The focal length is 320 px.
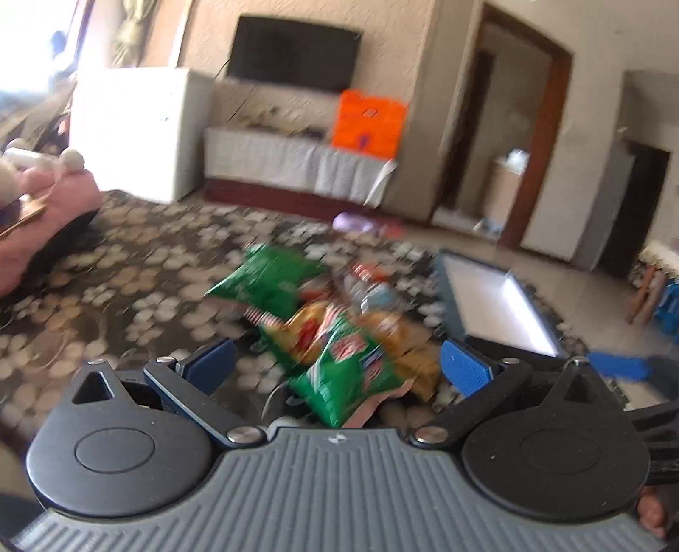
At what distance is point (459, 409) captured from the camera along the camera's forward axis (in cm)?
6.8

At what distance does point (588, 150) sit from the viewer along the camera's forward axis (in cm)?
220.9

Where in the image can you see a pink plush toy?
[47, 203]

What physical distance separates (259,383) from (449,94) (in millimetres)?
2452

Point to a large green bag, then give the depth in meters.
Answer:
(267, 280), 0.356 meters

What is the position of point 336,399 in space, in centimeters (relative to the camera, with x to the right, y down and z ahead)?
(-0.2, 10.8, 24.2)

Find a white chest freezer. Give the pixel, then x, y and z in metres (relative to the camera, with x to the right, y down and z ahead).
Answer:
(136, 127), at (-1.241, -0.854, 1.516)

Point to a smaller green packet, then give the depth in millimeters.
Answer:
(348, 374), 253 millimeters

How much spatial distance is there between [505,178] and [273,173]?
2.56 meters

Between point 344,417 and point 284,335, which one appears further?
point 284,335

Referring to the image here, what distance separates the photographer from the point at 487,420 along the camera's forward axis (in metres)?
0.07

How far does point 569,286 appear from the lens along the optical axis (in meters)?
2.23

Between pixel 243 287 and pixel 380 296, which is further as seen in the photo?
pixel 380 296

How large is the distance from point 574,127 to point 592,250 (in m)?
1.45

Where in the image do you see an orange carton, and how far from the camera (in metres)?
(367, 122), 1.803 metres

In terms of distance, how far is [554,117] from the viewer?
2.12 m

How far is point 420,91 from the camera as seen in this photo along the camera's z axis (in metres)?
2.05

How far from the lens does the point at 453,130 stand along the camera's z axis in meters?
2.19

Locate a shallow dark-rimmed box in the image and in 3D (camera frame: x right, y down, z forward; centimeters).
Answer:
[492,309], at (28.2, 7.9, 52.9)

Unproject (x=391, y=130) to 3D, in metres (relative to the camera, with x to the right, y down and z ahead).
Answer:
(0.320, -0.831, 1.806)

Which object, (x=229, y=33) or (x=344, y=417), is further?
(x=229, y=33)

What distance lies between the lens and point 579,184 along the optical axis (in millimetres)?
2375

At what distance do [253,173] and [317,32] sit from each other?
1.13 m
